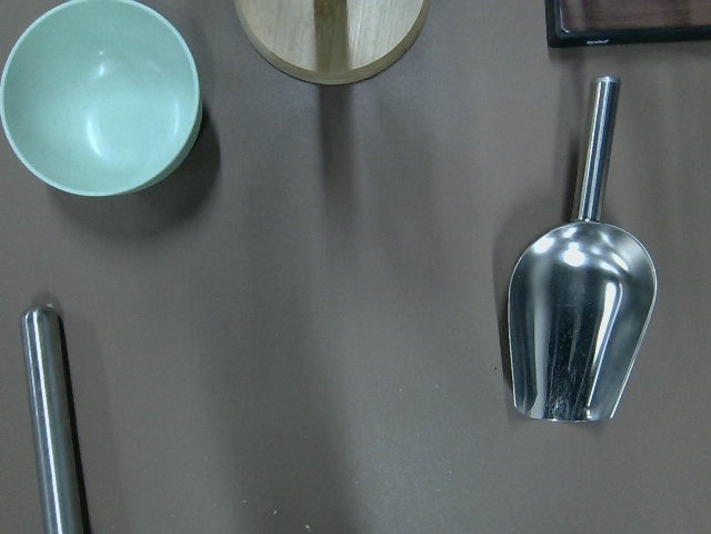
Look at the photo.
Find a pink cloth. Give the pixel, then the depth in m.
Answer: I can't tell, because I don't see any pink cloth.
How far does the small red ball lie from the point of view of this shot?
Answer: There isn't a small red ball in this view.
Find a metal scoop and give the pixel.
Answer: [580, 323]
